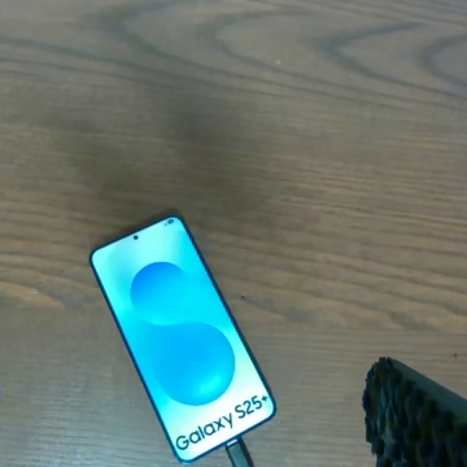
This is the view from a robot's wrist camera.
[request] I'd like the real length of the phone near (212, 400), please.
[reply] 15.5 centimetres.
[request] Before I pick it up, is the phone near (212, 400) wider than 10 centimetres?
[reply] No.
